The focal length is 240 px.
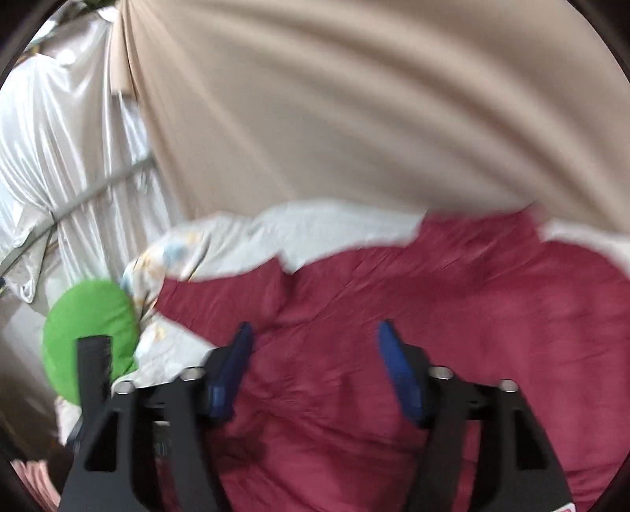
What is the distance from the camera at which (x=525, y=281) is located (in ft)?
0.54

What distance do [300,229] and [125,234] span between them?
557mm

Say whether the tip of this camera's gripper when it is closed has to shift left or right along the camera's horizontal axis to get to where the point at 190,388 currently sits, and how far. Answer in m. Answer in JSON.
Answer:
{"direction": "left", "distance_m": 0.042}

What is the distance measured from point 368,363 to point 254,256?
349mm

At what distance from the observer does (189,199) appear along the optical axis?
61.8cm

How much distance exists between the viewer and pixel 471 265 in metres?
0.22

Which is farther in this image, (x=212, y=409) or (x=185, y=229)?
(x=185, y=229)

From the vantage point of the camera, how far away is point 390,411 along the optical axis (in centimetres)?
15.2

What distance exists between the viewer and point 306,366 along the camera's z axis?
220 millimetres

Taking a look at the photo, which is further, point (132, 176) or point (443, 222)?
point (132, 176)

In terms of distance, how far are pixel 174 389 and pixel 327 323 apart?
7.98 inches

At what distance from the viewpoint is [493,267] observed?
19.7 centimetres

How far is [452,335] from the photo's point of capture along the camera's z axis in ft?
0.58

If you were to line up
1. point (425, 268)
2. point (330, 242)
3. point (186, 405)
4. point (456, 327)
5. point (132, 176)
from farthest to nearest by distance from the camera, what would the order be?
point (132, 176)
point (330, 242)
point (425, 268)
point (456, 327)
point (186, 405)

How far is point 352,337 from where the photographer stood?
0.23m

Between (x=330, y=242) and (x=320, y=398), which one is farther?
(x=330, y=242)

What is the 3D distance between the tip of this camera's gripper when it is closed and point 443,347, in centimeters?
11.4

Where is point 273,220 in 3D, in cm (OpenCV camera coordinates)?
(-9.2, -9.7, 49.9)

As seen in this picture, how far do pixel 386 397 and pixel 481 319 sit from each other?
0.340 feet

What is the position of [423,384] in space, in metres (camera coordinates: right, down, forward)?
(0.036, 0.039, 0.069)

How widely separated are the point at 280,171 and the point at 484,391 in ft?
1.55

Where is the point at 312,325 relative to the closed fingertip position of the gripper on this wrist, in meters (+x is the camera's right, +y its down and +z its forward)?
(-0.006, 0.028, 0.136)

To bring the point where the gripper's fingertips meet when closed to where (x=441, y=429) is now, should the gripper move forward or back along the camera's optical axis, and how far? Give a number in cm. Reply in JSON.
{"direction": "back", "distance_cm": 8.1}

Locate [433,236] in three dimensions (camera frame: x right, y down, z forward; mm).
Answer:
(148, -39, 281)

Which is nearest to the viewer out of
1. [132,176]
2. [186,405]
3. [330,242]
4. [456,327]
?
[186,405]

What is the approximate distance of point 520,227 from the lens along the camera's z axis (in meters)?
0.21

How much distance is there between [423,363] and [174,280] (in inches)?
21.70
